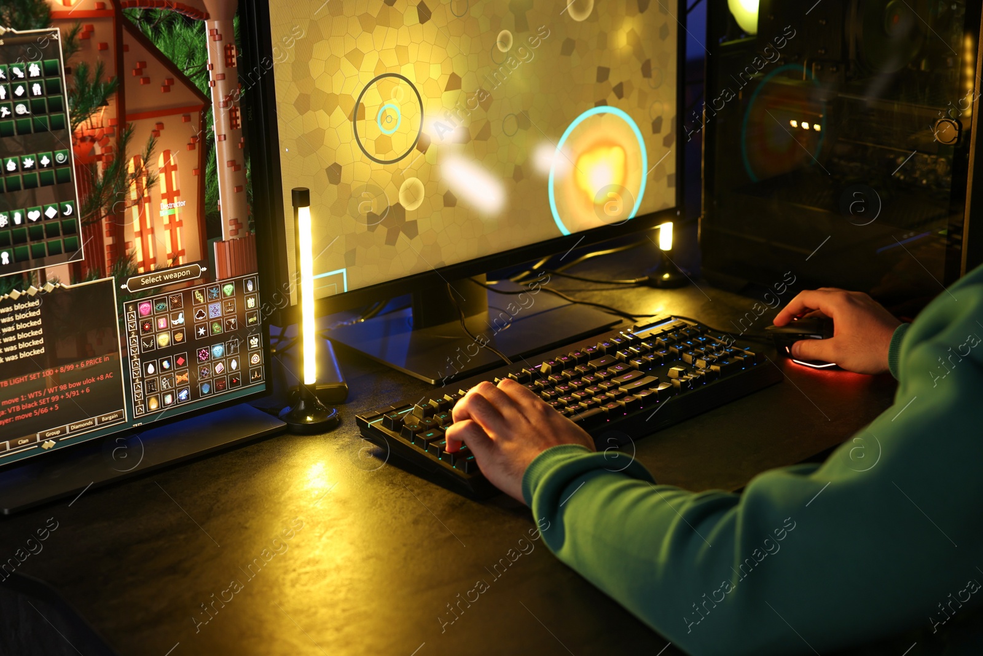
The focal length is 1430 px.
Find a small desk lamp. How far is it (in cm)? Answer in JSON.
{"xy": [306, 395], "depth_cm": 130.5}
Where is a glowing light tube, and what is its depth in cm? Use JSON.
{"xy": [306, 282], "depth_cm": 128.6}
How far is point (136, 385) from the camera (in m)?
1.224
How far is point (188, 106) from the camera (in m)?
1.206
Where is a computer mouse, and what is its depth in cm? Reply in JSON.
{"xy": [802, 334], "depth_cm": 142.7}
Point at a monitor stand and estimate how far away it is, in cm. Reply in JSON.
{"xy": [486, 320], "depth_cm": 153.0}
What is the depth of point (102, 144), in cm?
116.8
